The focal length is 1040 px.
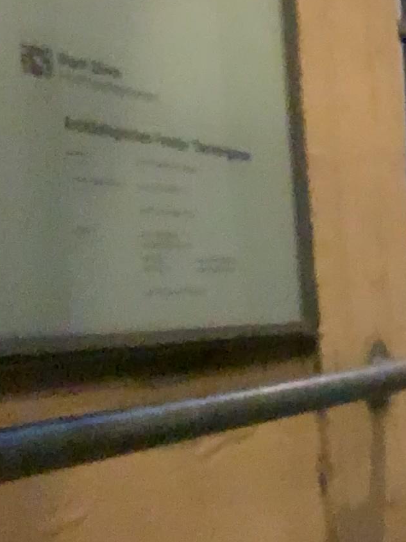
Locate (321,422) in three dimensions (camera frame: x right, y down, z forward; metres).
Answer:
(0.16, 0.20, 1.35)

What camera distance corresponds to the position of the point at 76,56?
1027mm

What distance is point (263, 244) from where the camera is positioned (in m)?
1.28

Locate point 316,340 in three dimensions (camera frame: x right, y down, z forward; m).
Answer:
(0.15, 0.09, 1.37)

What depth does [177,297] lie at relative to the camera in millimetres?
1127

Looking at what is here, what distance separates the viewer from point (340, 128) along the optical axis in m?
1.46

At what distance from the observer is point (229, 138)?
1235mm

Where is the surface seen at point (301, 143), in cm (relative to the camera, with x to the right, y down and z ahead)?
(13, -17, 138)

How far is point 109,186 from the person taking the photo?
3.45 feet

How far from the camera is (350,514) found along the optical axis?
137cm

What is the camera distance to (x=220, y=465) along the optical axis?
118 cm

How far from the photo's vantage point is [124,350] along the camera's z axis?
1.06m
